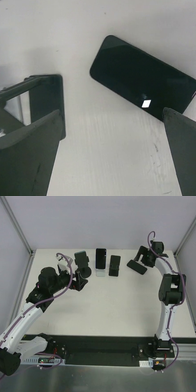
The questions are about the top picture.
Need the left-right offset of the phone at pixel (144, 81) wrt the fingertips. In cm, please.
From here, 4.3cm right.
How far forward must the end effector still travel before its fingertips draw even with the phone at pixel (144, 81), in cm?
About 8.2cm.
